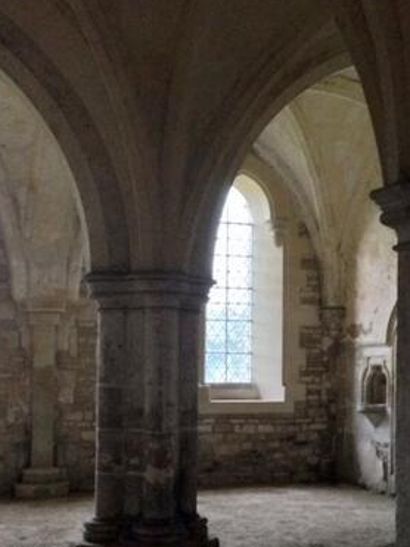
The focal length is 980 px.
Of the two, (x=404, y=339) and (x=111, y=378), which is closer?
(x=404, y=339)

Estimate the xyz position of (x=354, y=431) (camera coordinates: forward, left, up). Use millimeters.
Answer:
(14320, -2203, -2322)

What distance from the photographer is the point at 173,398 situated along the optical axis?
7836 millimetres

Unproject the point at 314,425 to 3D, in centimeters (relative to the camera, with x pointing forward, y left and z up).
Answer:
(1460, -165, -228)

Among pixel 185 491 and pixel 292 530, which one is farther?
pixel 292 530

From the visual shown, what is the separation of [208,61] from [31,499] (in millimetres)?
7283

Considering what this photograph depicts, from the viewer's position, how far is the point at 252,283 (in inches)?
588

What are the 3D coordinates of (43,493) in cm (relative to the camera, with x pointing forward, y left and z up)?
(1290, 214, -291)

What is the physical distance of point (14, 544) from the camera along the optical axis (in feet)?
31.3

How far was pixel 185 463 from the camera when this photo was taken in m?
7.95

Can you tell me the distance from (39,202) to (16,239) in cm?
57

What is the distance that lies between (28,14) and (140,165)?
1.41 meters

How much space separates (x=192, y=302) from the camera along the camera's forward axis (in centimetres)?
803

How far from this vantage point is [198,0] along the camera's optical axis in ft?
23.6

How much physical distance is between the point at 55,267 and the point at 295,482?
187 inches

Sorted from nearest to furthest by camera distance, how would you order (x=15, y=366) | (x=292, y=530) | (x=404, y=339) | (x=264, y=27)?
(x=404, y=339)
(x=264, y=27)
(x=292, y=530)
(x=15, y=366)

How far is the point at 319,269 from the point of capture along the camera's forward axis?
14801 mm

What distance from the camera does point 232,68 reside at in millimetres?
7627

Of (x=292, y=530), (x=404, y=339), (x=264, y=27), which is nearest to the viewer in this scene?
(x=404, y=339)

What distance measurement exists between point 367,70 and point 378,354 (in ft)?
32.0

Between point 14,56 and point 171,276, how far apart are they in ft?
6.88

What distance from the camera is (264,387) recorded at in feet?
48.3

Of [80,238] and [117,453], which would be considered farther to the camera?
[80,238]
